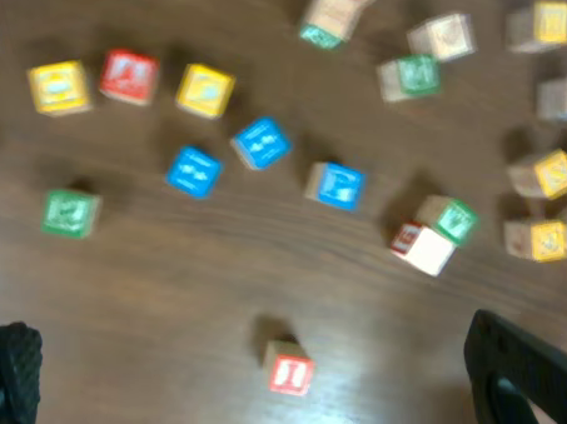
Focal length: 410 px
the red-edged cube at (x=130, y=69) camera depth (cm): 29
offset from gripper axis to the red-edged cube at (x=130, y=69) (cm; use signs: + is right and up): (-8, 3)
